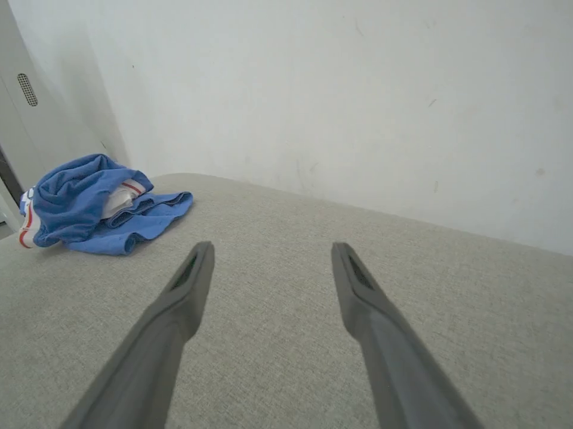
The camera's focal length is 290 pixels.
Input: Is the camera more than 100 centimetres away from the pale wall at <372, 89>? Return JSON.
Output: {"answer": false}
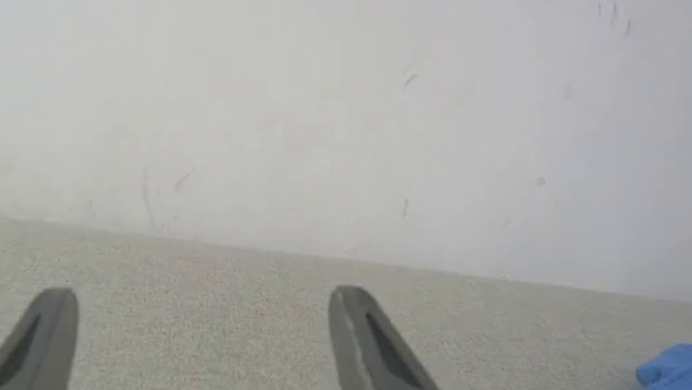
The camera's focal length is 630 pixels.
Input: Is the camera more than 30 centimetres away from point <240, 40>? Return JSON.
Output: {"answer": true}
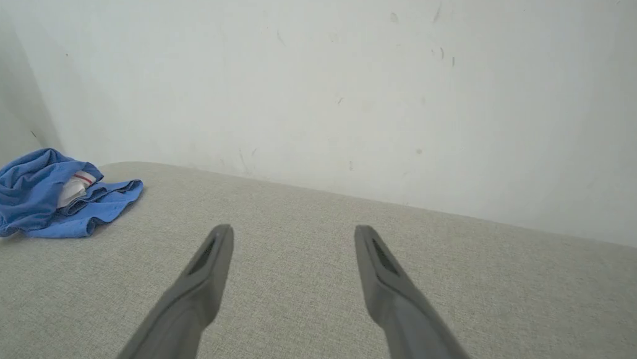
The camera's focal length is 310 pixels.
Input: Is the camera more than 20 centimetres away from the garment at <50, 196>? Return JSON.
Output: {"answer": true}
